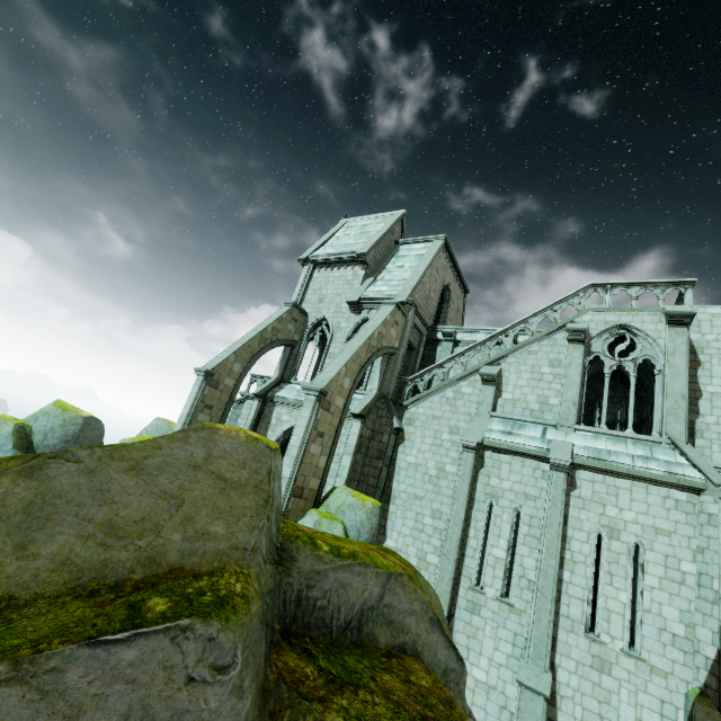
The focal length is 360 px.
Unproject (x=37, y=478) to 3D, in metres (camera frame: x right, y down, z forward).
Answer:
(-4.03, 1.47, 4.50)

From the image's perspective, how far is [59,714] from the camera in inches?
115

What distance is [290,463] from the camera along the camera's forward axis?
42.3 ft

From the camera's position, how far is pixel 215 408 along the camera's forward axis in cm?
1788

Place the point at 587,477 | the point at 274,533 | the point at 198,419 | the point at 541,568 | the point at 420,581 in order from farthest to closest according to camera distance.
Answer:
the point at 198,419 > the point at 587,477 > the point at 541,568 > the point at 420,581 > the point at 274,533

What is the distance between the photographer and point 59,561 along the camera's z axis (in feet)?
13.1

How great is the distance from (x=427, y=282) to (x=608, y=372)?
35.3ft

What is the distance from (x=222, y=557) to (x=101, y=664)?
5.27 feet

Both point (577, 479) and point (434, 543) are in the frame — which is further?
point (434, 543)

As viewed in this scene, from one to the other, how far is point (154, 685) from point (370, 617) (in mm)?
3612

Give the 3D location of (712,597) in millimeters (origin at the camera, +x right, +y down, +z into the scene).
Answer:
(9583, 6455, 9812)

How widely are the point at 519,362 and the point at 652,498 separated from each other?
6711mm

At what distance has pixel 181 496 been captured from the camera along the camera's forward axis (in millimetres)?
4957

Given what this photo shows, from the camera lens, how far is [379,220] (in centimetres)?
2570

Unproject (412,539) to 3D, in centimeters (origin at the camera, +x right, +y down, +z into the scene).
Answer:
(222, 757, 1527)

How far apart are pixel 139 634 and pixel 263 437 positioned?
11.4 ft

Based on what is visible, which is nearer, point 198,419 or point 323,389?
point 323,389

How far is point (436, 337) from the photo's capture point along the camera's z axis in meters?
21.2

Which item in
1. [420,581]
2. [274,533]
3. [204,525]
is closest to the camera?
[204,525]

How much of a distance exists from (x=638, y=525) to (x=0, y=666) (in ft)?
47.9

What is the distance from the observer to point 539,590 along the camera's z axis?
37.4ft

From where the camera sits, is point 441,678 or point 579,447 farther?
point 579,447

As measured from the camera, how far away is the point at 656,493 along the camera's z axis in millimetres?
11422
